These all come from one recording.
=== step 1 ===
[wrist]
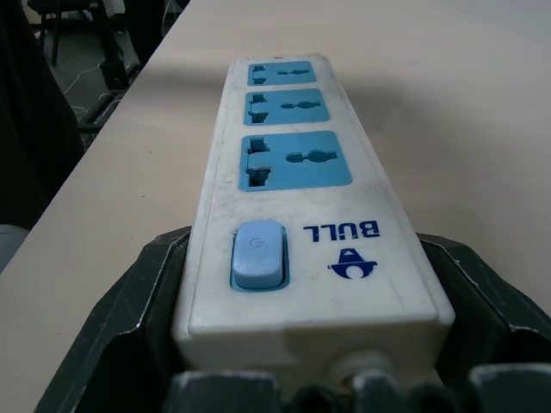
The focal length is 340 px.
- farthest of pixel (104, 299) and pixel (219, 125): pixel (219, 125)
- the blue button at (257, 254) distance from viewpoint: 6.7 cm
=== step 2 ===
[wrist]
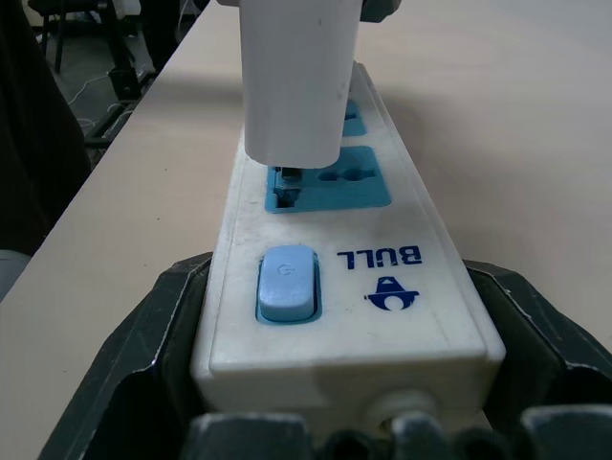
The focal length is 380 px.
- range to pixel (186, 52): 32.3 cm
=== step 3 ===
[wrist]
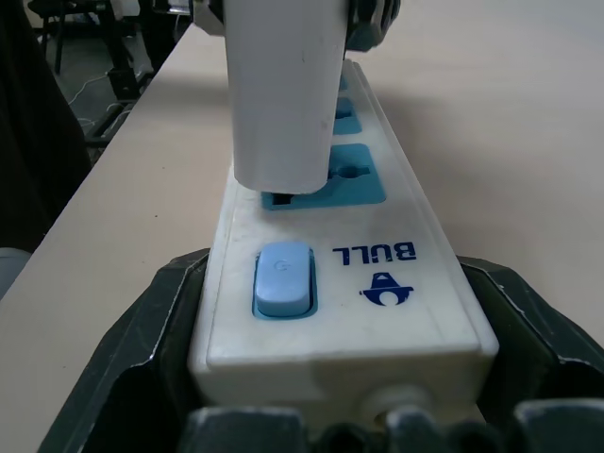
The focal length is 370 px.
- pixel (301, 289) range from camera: 6.7 cm
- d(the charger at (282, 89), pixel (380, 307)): 4.4 cm
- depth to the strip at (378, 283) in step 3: 7.0 cm
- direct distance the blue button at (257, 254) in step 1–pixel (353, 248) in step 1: 2.0 cm
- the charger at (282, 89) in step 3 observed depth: 7.0 cm
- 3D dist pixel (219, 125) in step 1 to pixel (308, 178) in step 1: 4.6 cm
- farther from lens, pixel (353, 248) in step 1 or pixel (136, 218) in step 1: pixel (136, 218) in step 1
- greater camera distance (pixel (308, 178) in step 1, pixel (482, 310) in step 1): pixel (308, 178) in step 1
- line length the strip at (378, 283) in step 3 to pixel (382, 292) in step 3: 0.2 cm
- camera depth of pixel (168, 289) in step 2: 7.2 cm
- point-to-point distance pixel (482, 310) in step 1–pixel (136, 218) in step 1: 12.4 cm
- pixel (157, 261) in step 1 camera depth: 6.9 cm
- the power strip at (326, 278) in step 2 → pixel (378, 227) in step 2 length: 1.9 cm
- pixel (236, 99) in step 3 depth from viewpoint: 7.3 cm
